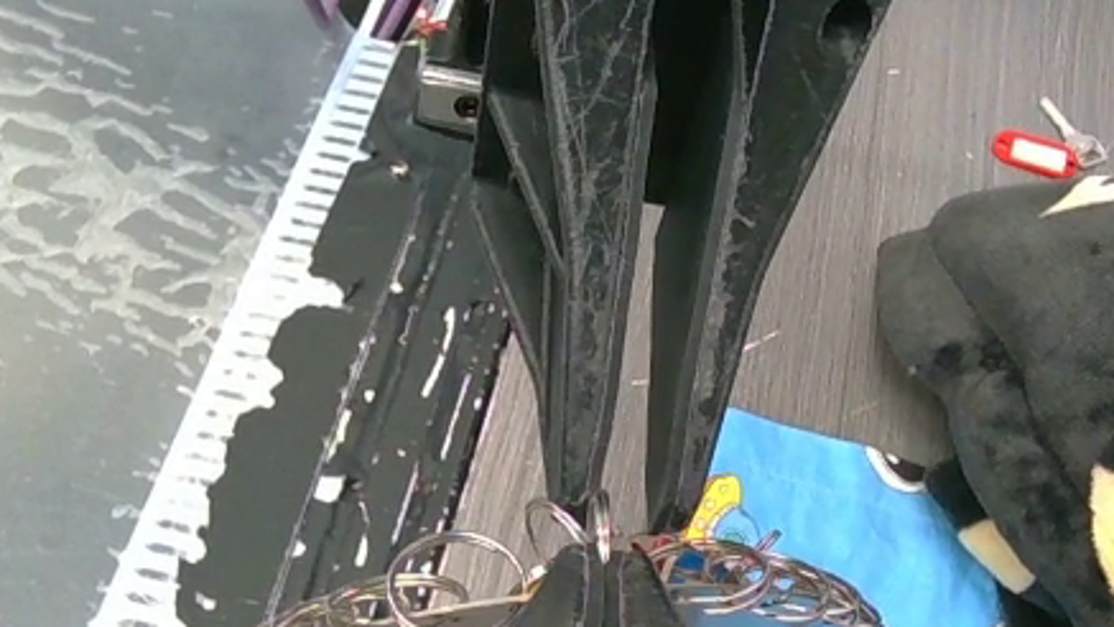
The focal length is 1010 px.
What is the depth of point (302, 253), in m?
0.49
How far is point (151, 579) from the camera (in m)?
0.42
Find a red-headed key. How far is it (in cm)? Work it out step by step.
Pixel: (1020, 149)
Endpoints: (992, 142), (1078, 166)
Size in the image = sqrt((1078 - 992)^2 + (166 - 142)^2) = 89 px
Real size: about 5.0 cm
Depth = focal length * real size / size in the image = 1010 * 5.0 / 89 = 56.7 cm
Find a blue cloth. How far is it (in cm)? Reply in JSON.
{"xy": [850, 516], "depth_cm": 45.9}
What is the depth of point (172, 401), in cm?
45.4
